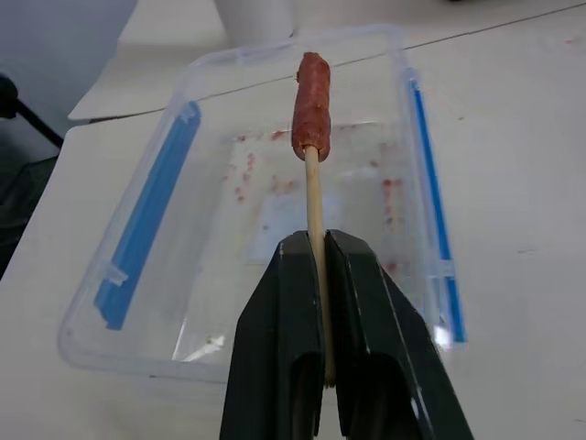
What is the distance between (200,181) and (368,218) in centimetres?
13.0

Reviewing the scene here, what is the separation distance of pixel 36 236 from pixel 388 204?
0.878 feet

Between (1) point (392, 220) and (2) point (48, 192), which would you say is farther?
(2) point (48, 192)

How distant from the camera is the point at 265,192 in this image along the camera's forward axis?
0.257 metres

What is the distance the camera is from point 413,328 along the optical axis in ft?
0.207

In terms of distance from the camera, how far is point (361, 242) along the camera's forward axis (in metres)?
0.084

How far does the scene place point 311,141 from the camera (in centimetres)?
12.4

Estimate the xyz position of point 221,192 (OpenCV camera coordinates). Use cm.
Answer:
(-4.8, -2.2, 26.2)

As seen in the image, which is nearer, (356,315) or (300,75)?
(356,315)

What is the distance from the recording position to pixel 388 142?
0.239m

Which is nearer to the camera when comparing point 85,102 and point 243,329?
point 243,329

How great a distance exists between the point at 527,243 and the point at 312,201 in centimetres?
12.4

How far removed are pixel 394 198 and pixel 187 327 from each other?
0.142m

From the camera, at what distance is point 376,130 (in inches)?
9.83

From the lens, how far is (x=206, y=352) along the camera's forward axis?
0.197 metres

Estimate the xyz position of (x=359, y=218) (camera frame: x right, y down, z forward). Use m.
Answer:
(0.042, -0.003, 0.214)

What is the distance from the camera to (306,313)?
64mm
